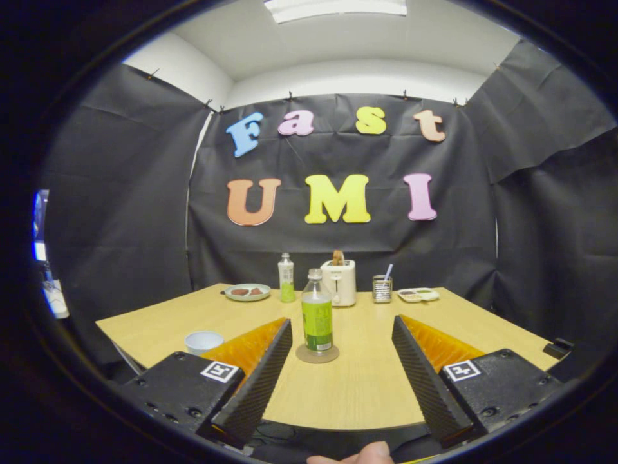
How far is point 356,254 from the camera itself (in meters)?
0.995

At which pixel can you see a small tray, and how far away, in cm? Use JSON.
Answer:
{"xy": [417, 294], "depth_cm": 70.0}

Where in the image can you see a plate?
[246, 292]

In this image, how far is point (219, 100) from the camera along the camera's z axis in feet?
4.517

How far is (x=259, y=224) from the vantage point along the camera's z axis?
3.615ft

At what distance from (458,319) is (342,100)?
4.871 ft

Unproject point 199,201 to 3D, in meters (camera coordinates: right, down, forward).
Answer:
(-0.702, -0.220, 1.173)

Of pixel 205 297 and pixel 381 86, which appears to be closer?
pixel 205 297

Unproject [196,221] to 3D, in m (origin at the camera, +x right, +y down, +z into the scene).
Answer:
(-0.719, -0.079, 1.165)

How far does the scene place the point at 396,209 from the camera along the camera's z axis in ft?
3.203

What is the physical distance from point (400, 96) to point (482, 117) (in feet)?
1.900

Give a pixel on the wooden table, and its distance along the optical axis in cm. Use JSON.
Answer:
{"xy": [364, 379], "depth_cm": 25.3}

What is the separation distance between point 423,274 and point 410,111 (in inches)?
45.51

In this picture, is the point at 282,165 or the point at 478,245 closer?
the point at 478,245

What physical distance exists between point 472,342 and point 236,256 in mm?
1121

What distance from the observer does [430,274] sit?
0.903 metres

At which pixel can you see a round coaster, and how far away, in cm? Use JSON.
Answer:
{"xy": [317, 356], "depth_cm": 35.1}

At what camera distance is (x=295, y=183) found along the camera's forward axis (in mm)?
1098

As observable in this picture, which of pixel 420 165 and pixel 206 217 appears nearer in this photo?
pixel 420 165

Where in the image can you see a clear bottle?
[317, 314]

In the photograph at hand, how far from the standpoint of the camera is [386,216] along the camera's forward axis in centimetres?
98.6

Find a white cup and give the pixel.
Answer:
(203,341)

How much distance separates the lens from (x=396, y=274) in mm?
946
